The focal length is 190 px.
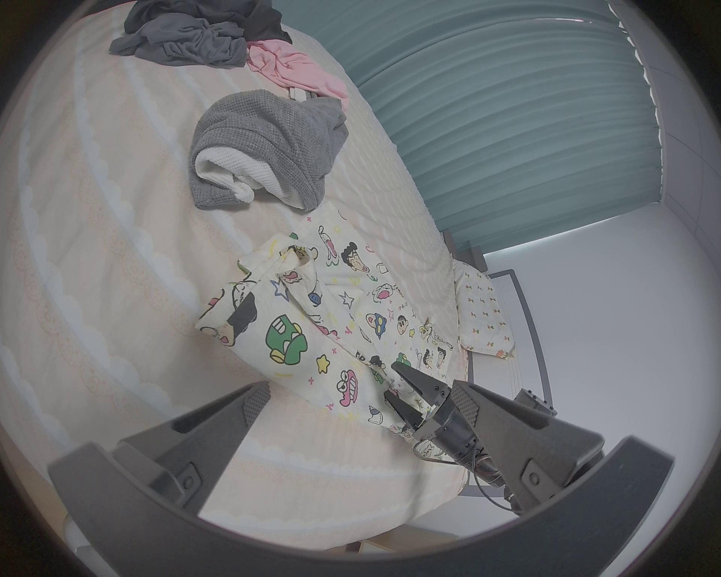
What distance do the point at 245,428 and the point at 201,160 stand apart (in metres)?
0.20

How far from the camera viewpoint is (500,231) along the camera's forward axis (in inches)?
56.55

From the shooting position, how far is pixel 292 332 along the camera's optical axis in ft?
0.60

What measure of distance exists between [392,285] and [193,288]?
330 millimetres

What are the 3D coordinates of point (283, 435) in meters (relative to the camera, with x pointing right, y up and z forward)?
(-0.073, -0.143, 0.153)

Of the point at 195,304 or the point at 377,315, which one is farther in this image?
the point at 377,315

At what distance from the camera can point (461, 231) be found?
5.104 ft

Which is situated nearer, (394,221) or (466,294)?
(394,221)

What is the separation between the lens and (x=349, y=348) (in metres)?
0.25

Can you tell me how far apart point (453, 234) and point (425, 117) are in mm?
987

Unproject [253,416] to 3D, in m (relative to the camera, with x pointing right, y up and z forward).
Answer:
(-0.050, -0.060, 0.074)

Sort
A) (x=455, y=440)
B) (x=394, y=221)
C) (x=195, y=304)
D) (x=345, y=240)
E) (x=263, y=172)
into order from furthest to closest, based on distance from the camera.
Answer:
1. (x=394, y=221)
2. (x=345, y=240)
3. (x=455, y=440)
4. (x=263, y=172)
5. (x=195, y=304)

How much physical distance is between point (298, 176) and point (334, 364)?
0.719ft

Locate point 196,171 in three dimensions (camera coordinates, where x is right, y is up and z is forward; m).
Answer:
(-0.148, 0.107, 0.128)

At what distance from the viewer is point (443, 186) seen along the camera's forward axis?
1312 mm

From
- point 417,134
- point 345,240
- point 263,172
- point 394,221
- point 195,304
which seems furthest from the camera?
point 417,134

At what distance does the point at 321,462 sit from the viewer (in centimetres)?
17.2

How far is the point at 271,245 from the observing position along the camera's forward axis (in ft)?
0.63

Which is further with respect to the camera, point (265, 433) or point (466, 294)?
point (466, 294)

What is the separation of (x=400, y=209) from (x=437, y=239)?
21.90 inches

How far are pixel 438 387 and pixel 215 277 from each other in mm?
257

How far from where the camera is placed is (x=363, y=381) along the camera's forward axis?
0.26 metres

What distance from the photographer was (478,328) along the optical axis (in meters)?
0.95
